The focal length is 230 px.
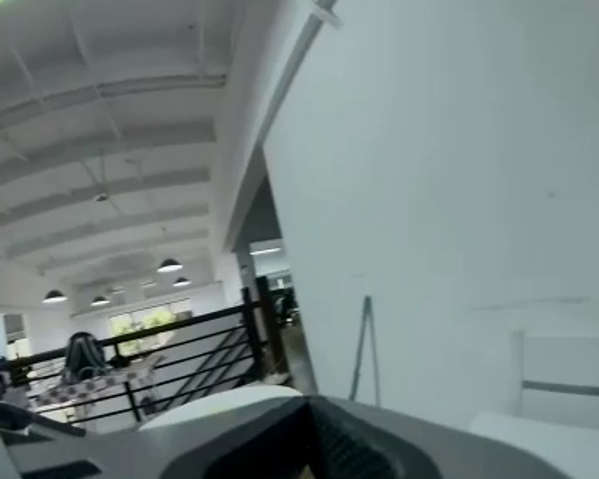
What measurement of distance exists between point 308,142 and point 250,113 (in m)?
0.90

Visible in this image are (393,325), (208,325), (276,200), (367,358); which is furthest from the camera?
(208,325)

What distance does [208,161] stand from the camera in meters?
3.86

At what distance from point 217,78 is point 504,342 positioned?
117.71 inches

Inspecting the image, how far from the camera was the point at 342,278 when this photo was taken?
100.1 centimetres

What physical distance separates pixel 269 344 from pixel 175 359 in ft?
3.34

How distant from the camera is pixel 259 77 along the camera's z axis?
152.2cm

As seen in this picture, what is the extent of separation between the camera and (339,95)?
0.88 m

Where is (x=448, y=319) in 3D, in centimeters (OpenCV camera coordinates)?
(40.5, 20.4, 54.5)

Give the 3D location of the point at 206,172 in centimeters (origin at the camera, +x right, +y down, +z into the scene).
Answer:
(-163.7, -121.8, 408.6)

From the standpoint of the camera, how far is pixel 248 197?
2.49 m

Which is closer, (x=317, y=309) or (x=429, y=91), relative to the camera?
(x=429, y=91)

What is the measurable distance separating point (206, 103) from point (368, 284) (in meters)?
3.04

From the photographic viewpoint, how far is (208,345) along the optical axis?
7.463 feet

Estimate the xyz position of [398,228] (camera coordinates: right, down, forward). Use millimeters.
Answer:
(304, -39, 699)

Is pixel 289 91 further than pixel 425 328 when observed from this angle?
Yes

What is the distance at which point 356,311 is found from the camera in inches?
36.58

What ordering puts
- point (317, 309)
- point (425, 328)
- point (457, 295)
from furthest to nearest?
point (317, 309) → point (425, 328) → point (457, 295)

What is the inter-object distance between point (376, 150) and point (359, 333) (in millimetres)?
707

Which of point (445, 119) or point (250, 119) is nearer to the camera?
point (445, 119)

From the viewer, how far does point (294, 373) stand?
2376 mm

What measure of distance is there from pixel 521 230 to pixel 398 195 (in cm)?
36.0

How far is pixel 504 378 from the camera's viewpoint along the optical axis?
38.5cm
